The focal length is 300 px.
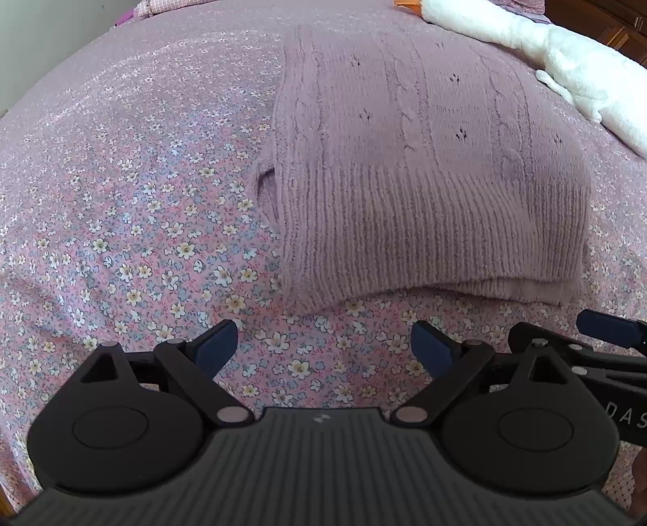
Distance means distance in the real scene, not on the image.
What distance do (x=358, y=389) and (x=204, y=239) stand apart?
0.430 ft

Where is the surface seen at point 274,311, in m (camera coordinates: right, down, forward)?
(-0.028, 0.032, 0.164)

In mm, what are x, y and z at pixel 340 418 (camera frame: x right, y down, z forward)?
(3, 36, 59)

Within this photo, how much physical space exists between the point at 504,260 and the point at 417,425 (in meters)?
0.136

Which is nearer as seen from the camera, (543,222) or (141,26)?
(543,222)

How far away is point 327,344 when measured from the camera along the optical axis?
0.157 metres

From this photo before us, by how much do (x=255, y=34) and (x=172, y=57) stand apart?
0.480 feet

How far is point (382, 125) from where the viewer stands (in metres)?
0.169

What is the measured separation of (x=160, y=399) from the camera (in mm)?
59

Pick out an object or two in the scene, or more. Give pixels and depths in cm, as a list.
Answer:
- small mauve knitted sweater (424, 162): 16.7 cm

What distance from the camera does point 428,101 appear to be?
174 mm

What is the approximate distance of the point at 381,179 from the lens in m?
0.161

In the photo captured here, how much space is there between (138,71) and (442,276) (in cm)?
51.1

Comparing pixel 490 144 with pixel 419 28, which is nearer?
pixel 490 144

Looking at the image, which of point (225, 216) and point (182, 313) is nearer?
point (182, 313)

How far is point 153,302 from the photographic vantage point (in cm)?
16.2

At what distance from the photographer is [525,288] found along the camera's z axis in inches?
6.49

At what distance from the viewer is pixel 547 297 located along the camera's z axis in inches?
6.52
